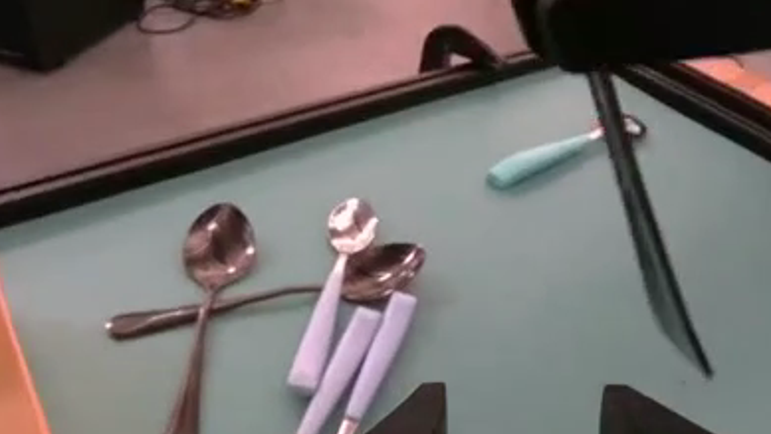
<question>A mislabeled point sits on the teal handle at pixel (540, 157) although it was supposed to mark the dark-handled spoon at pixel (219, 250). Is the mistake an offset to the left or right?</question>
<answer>right</answer>
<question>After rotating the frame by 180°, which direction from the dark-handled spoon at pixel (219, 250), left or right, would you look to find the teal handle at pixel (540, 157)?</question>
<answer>left</answer>
